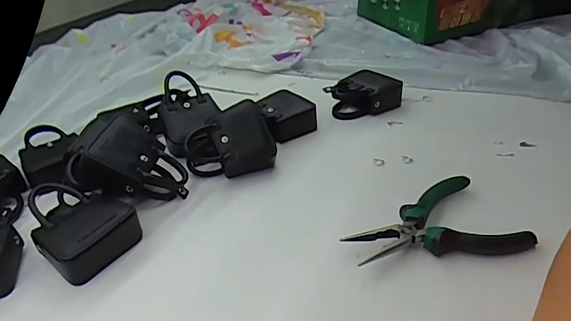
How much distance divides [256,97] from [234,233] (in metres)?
0.31

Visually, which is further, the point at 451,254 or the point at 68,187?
the point at 68,187

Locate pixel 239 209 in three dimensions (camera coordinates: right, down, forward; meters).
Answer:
(-0.048, 0.051, 0.458)

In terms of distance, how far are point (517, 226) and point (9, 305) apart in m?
0.47

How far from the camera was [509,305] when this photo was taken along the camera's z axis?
1.084 feet

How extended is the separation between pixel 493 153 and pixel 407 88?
19.8 cm

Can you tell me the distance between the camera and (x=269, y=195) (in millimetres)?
484

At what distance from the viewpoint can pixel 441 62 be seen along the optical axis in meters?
0.74

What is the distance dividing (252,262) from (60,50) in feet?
2.25

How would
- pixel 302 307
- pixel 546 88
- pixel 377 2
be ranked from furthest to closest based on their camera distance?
1. pixel 377 2
2. pixel 546 88
3. pixel 302 307

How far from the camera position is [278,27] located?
34.50 inches

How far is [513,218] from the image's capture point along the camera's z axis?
43.5cm

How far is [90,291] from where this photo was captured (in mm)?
366

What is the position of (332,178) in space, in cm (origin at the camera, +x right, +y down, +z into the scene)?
(5.4, 2.1, 49.8)

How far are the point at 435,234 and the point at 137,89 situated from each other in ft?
1.86

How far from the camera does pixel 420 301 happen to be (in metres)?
0.34

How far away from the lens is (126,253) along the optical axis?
0.40m

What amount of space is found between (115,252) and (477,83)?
1.794ft

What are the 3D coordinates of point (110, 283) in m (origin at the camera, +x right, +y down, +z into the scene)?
(-0.150, 0.106, 0.372)

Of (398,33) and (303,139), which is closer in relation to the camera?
(303,139)

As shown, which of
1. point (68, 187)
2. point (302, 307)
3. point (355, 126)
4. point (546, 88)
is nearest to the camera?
point (302, 307)

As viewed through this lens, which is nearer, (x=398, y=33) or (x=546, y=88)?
(x=546, y=88)

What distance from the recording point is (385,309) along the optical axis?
1.074ft
